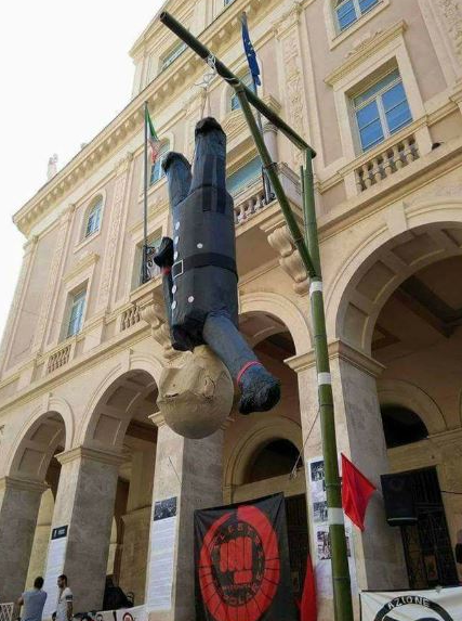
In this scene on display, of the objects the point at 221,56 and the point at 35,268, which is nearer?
the point at 221,56

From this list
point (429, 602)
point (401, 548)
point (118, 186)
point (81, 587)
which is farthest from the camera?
point (118, 186)

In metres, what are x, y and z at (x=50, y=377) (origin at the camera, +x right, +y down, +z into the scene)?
(-5.00, 1.85, 15.25)

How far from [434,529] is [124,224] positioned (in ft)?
38.3

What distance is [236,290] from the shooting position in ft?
12.1

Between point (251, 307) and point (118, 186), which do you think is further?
point (118, 186)

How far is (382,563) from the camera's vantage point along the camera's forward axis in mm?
7232

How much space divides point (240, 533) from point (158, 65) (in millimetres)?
18256

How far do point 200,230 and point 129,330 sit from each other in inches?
387

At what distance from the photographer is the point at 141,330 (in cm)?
1297

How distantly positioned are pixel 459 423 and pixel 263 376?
945 centimetres

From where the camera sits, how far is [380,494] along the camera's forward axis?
772cm

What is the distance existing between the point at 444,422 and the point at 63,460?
8.71 m

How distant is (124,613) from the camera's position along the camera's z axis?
9810 mm

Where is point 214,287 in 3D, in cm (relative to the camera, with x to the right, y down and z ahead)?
(-10, -15, 350)

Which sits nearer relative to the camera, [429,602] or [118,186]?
[429,602]

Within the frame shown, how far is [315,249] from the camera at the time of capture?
5.60m

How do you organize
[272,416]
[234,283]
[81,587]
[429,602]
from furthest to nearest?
[272,416] > [81,587] > [429,602] > [234,283]

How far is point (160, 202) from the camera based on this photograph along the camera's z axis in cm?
1558

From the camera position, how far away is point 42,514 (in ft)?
64.7

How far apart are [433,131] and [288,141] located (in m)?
3.64

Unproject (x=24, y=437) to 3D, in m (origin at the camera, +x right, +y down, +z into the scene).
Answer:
(-5.71, 3.49, 15.27)

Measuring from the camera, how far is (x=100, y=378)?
45.2 feet
